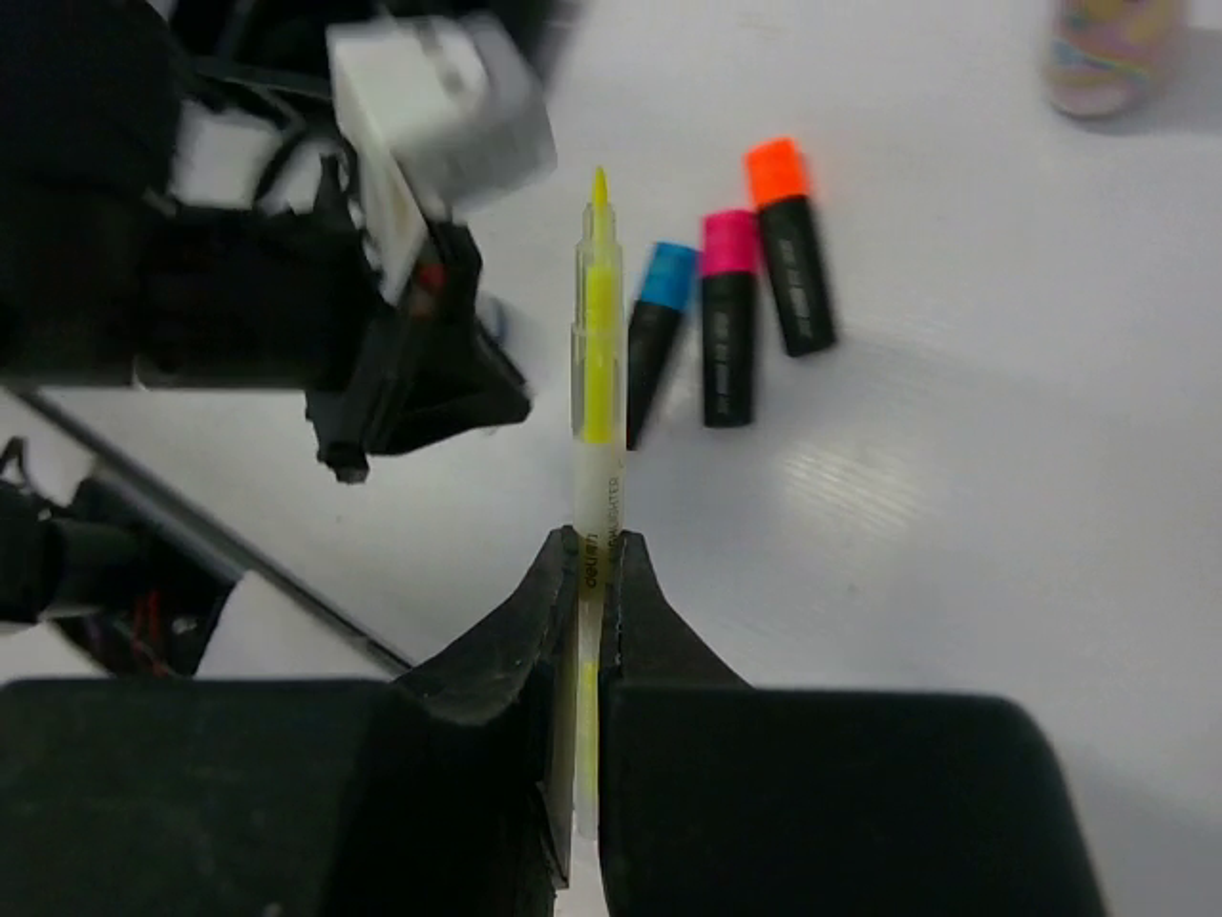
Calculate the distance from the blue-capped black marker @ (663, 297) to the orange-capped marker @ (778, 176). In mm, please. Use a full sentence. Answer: The vector from the blue-capped black marker @ (663, 297) to the orange-capped marker @ (778, 176) has a length of 77 mm.
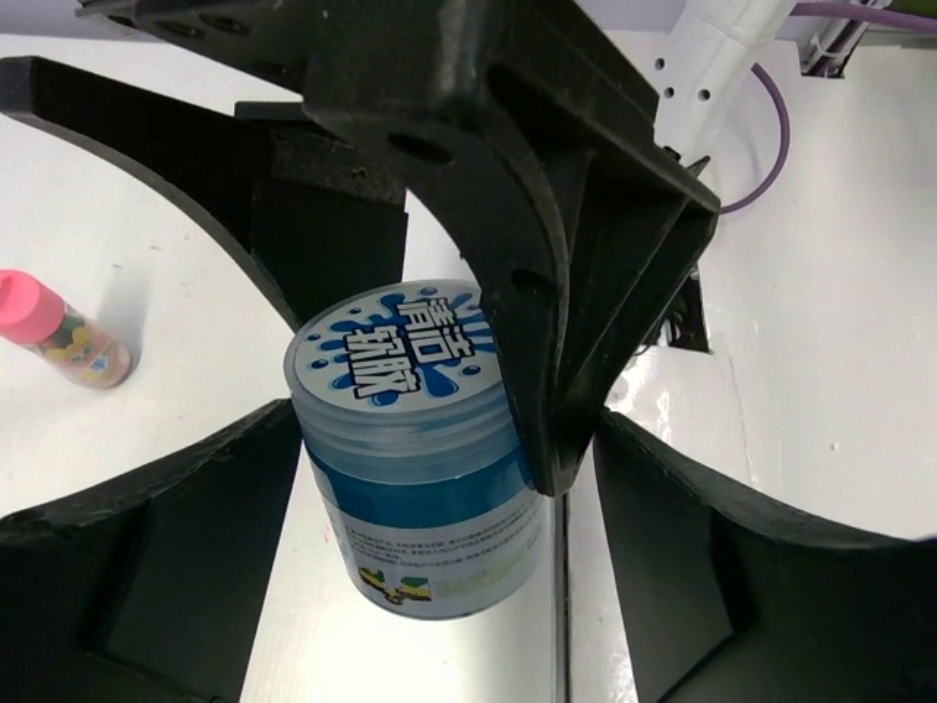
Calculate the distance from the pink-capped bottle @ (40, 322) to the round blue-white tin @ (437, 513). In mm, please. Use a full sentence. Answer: The vector from the pink-capped bottle @ (40, 322) to the round blue-white tin @ (437, 513) has a length of 377 mm.
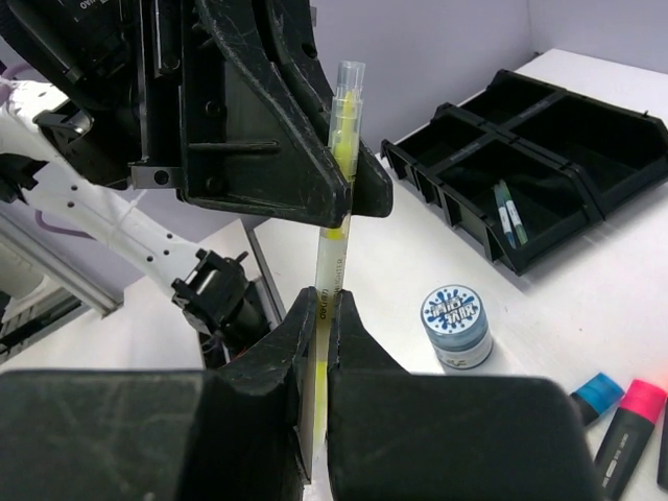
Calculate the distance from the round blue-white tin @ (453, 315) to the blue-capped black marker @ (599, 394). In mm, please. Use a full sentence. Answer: The vector from the round blue-white tin @ (453, 315) to the blue-capped black marker @ (599, 394) has a length of 143 mm.
